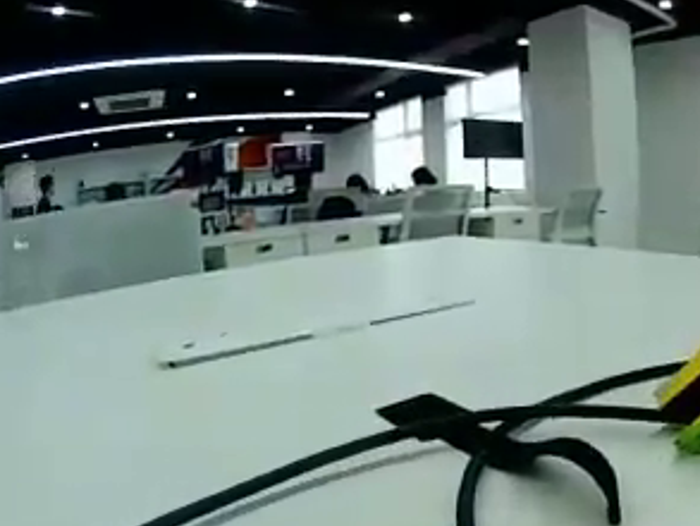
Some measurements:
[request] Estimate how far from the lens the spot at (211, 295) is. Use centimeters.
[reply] roughly 67.3 centimeters
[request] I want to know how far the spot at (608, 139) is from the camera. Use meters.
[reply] roughly 3.619 meters
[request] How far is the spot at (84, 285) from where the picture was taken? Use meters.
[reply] roughly 0.930 meters
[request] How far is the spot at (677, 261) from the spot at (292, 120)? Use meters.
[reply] roughly 5.942 meters
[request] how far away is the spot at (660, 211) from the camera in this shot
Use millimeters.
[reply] roughly 4059 millimeters
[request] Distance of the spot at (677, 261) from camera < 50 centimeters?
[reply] no
